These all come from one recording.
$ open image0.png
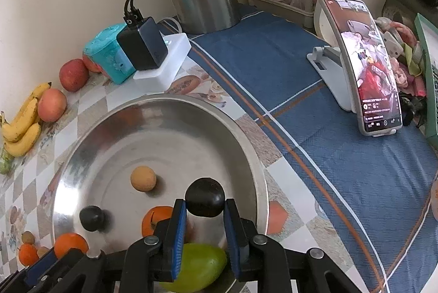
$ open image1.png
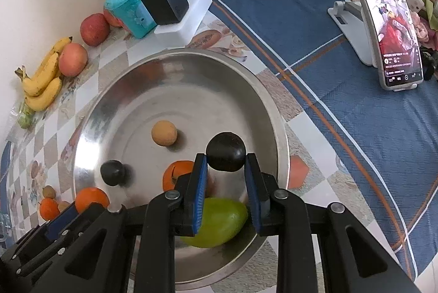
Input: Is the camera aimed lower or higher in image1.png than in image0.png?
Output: lower
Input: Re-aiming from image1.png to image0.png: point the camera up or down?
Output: up
